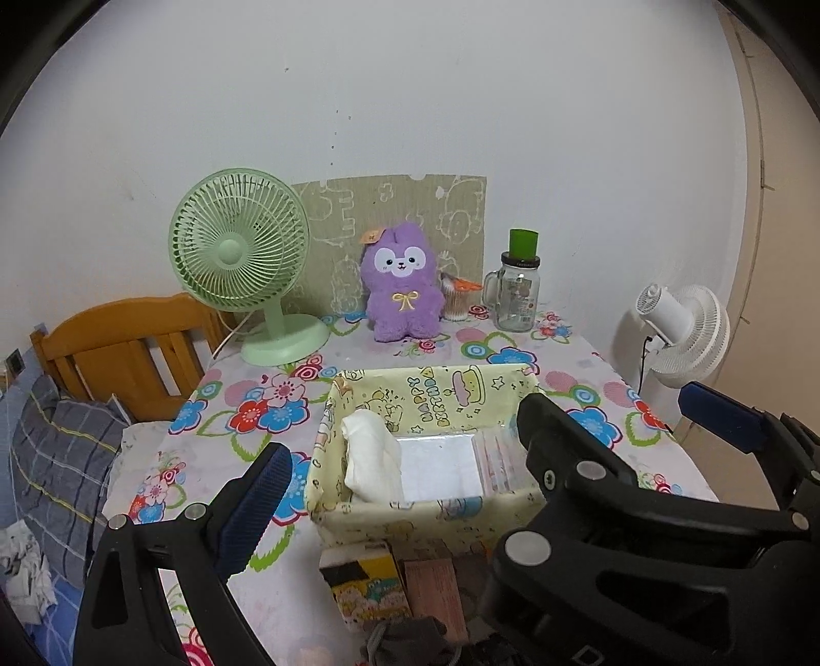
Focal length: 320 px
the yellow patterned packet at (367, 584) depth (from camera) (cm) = 16.9
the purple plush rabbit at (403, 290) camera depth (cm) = 52.6
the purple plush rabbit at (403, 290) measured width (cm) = 13.7
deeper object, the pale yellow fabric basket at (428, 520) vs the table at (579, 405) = table
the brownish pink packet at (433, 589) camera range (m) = 0.198
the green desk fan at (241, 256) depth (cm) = 35.7
